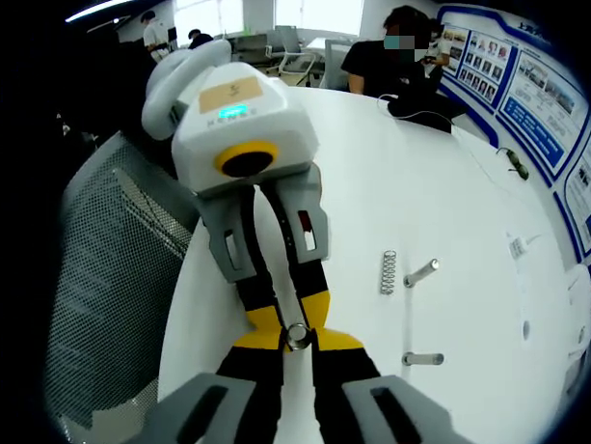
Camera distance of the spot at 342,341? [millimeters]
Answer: 81
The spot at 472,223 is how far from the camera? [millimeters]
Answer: 265
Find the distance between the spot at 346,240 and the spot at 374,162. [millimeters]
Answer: 173
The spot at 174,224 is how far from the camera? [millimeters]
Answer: 237
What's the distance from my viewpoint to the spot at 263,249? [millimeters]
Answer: 233
